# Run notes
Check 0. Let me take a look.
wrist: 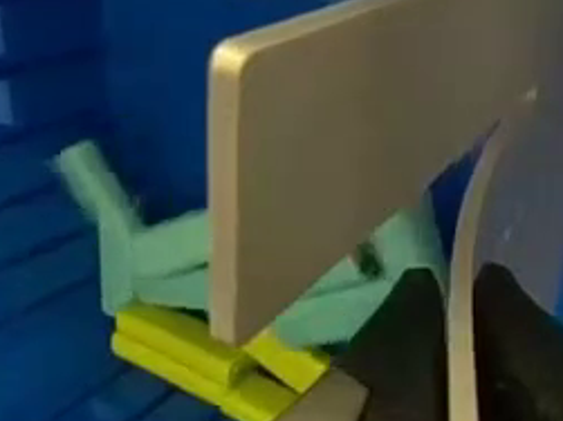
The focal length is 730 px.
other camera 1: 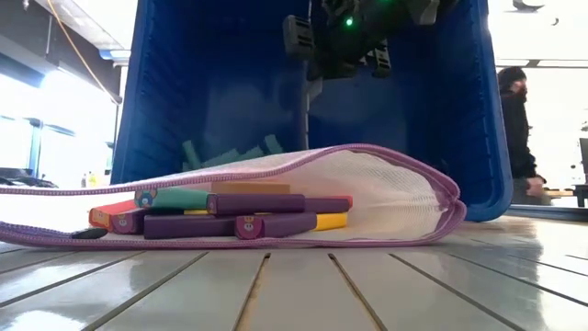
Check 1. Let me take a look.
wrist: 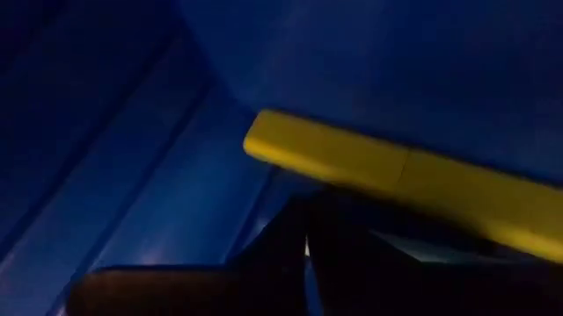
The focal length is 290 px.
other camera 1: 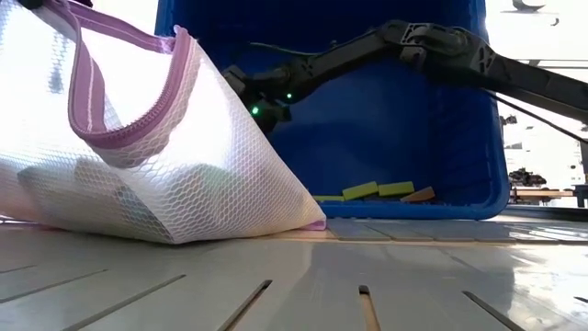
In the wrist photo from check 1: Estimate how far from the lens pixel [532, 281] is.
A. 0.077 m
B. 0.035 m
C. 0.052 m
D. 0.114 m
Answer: B. 0.035 m
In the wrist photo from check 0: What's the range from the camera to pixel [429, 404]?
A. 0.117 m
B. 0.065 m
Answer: B. 0.065 m
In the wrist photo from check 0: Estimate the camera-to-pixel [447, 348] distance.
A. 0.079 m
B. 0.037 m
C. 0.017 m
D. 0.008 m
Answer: A. 0.079 m
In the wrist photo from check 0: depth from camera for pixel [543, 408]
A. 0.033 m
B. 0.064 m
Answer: B. 0.064 m
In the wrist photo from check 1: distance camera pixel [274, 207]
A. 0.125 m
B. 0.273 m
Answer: A. 0.125 m
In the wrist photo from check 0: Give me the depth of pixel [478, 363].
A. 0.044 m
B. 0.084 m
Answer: B. 0.084 m
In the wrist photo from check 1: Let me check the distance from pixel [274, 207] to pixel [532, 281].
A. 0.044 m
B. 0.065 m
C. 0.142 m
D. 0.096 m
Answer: D. 0.096 m
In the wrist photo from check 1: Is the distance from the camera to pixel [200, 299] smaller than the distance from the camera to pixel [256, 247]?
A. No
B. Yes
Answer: B. Yes
